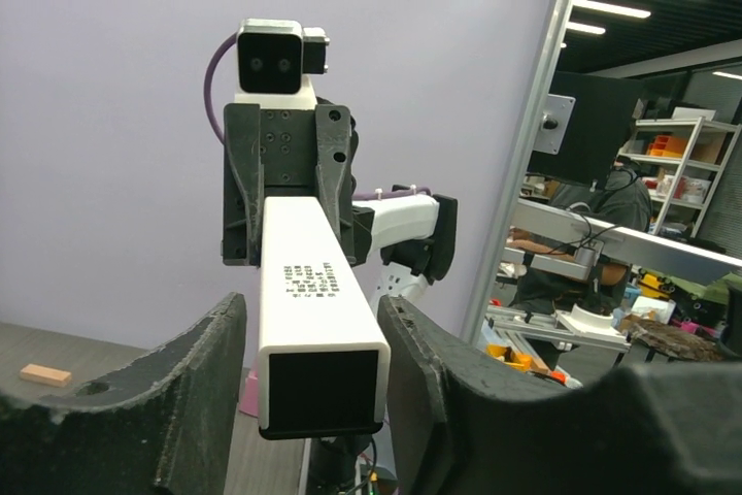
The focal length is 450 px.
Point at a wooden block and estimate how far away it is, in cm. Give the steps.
Location: (45, 375)
Edges: (20, 370), (70, 380)
Apparent size = √((70 - 20)² + (380 - 370)²) = 51 px
True size ≈ 8.6 cm
Distance = focal length · true size / apparent size = 450 · 8.6 / 51 = 75.9 cm
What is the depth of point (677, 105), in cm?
459.8
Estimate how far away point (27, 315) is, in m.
0.937
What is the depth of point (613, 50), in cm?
461.2
